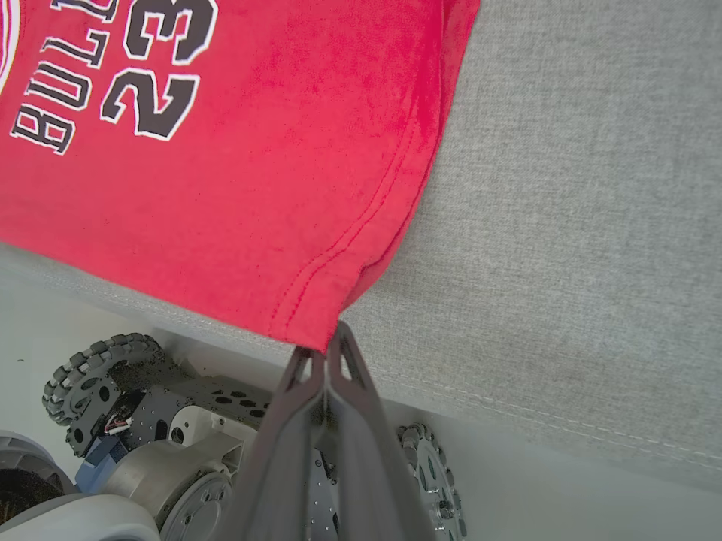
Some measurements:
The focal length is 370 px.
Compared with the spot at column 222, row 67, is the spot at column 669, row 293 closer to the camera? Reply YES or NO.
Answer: YES
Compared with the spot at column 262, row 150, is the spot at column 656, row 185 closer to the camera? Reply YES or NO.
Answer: YES
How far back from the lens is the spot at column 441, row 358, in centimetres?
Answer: 18
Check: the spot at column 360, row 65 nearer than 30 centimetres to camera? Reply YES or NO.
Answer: YES
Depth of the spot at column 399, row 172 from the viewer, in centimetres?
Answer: 17
